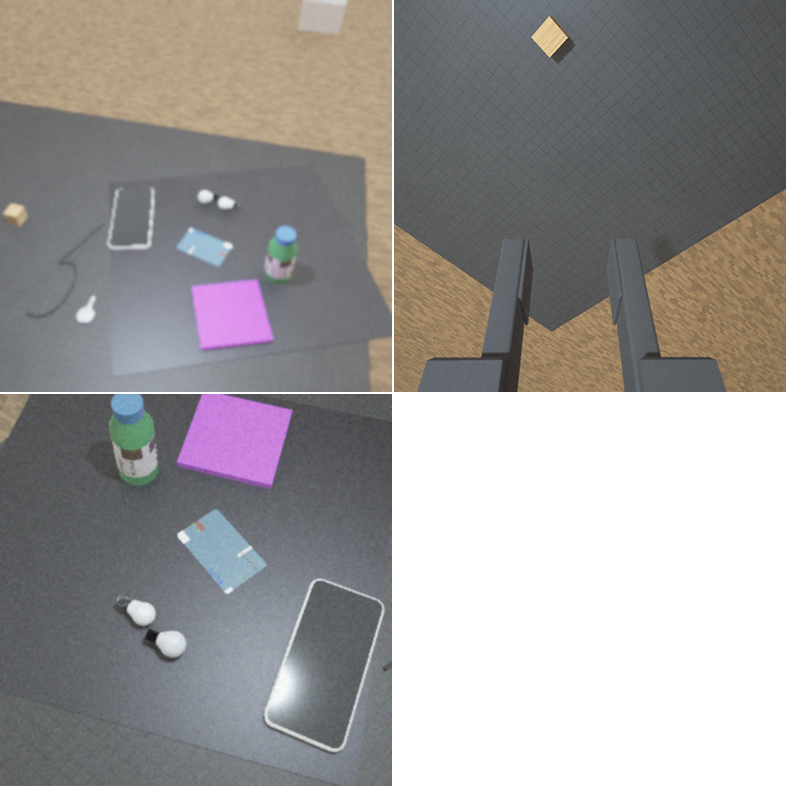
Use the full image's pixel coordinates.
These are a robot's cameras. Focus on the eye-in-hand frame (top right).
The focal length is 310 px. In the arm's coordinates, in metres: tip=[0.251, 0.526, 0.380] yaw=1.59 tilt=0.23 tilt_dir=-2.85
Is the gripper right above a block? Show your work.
Block: pixel (550, 36)
Where the gripper would land: (584, 85)
Error right in the image ~ -0.035 m
Error up in the image ~ 0.054 m
Image right, in the arm's axes = (cos(yaw), sin(yaw)) = (cos(1.59), sin(1.59)) = (-0.019, 1.000)
Image up, in the arm's axes = (-sin(yaw), cos(yaw)) = (-1.000, -0.019)
Move = error right * image right + error up * image up = -0.035 * (-0.019, 1.000) + 0.054 * (-1.000, -0.019) = (-0.053, -0.036) m
Goal = tip + move = (0.251, 0.526) + (-0.053, -0.036) = (0.198, 0.490) m
Distance to move = sqrt((-0.053)**2 + (-0.036)**2) = 0.064 m
Lined up (within 0.02 m)? 0.064 >= 0.02, so no
